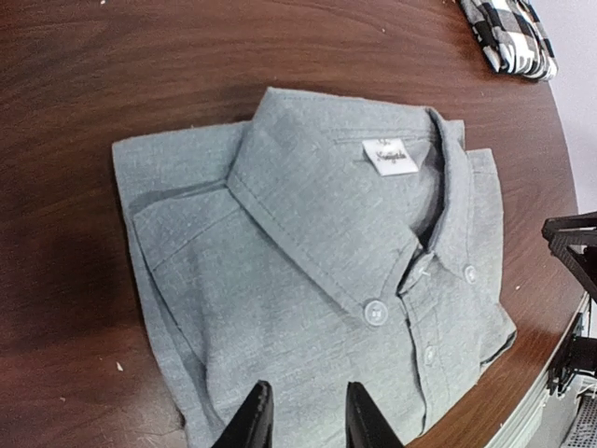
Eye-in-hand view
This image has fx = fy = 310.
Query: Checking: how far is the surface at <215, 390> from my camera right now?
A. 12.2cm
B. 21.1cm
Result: A.
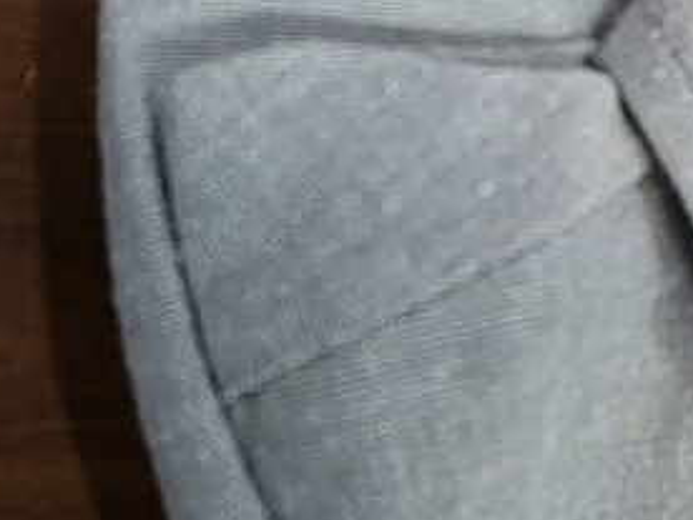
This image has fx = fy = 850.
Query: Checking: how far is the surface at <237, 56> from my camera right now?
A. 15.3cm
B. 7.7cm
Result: B.
